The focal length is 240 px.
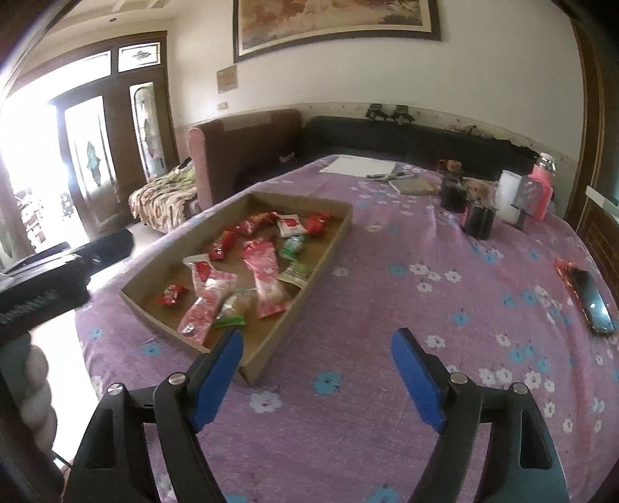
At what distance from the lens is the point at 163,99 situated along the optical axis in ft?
6.975

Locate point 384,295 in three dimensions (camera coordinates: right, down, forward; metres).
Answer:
(0.079, 0.033, 0.264)

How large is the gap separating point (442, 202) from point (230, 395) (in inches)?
20.20

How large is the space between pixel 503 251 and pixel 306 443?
1.341ft

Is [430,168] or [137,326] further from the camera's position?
[430,168]

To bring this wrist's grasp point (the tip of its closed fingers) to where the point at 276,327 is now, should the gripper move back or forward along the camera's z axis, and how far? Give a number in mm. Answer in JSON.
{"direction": "forward", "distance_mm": 59}

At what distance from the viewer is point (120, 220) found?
7.200 ft

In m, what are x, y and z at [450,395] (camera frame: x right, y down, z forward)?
(0.046, 0.044, 0.063)

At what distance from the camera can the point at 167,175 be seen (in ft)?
7.410

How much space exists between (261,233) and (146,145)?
3261 mm

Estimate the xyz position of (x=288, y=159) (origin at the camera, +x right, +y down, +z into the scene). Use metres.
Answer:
(-0.204, -0.784, 1.631)

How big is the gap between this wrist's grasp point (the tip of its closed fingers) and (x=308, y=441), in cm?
9.5

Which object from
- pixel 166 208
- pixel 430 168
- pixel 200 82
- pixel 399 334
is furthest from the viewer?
pixel 200 82

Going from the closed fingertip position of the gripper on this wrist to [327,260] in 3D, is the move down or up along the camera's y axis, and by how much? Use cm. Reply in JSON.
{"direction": "up", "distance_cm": 4.3}

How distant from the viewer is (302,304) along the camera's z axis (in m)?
0.248

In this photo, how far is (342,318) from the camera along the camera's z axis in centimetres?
24.1

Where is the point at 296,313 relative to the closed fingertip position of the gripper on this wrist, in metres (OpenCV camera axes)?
(-0.020, 0.011, 0.106)

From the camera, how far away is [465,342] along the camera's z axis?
203mm

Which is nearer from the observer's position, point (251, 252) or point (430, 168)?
point (251, 252)

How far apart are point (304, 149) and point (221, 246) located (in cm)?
160.7

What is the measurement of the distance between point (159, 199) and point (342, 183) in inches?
74.98

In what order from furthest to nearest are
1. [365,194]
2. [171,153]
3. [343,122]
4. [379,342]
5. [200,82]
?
[171,153] → [200,82] → [343,122] → [365,194] → [379,342]

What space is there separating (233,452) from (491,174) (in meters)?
1.701

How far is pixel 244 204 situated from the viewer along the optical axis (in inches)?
16.70

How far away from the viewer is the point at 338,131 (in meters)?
1.512

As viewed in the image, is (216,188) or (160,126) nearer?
(216,188)

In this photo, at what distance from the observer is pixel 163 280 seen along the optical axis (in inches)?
11.14
